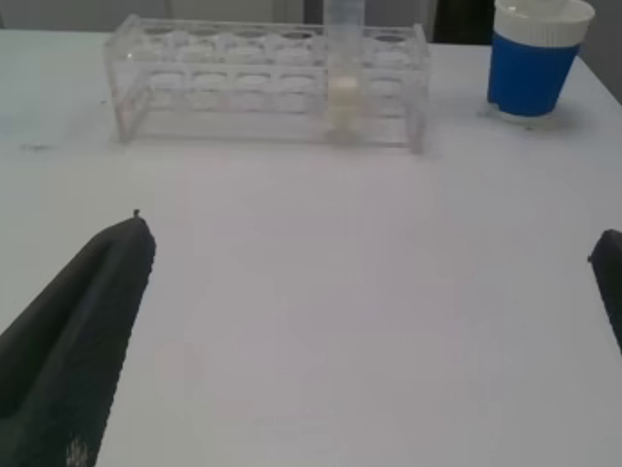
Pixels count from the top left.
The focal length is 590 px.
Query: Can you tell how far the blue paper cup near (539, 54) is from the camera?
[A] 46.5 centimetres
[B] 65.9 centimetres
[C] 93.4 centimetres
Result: [A]
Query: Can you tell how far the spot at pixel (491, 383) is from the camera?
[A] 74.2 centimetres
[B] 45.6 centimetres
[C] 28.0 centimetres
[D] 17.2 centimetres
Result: [C]
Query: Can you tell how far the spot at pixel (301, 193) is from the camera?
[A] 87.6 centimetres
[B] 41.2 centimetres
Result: [B]
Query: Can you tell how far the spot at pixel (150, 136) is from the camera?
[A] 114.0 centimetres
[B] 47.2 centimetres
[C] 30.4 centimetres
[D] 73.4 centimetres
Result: [B]
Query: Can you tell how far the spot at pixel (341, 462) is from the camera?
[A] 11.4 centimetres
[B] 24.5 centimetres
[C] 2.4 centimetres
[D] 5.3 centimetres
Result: [B]
